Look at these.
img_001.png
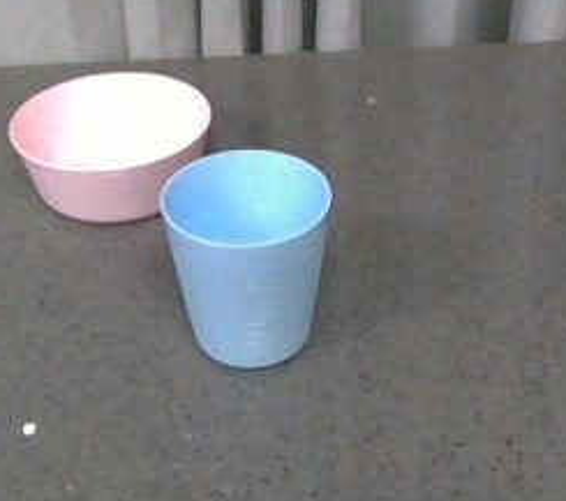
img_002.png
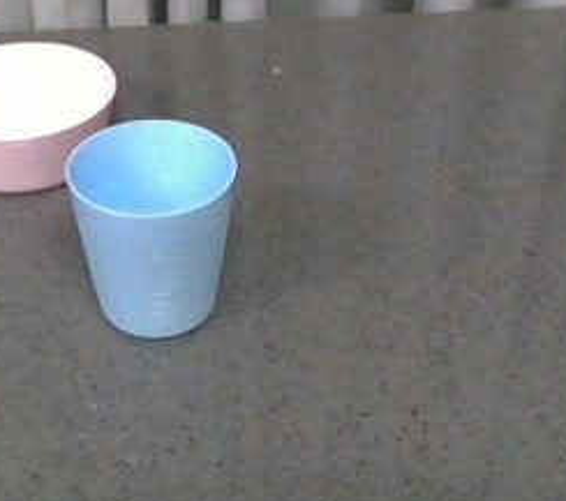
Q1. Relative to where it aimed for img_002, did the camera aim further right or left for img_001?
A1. left

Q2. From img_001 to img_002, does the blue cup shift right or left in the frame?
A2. left

